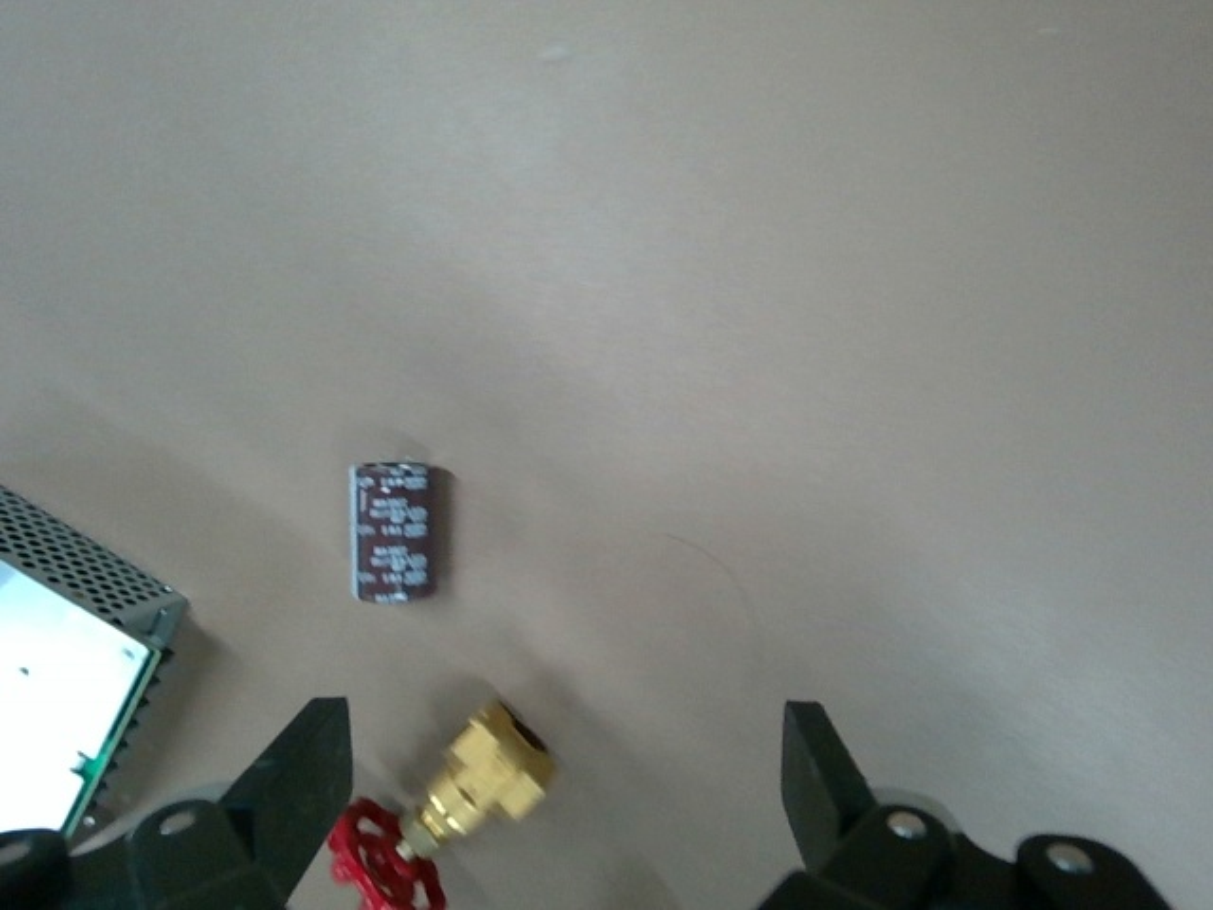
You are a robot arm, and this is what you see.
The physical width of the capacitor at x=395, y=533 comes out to 1.1 in.
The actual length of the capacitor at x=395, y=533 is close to 1.9 in.
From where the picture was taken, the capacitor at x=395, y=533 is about 9.8 in away.
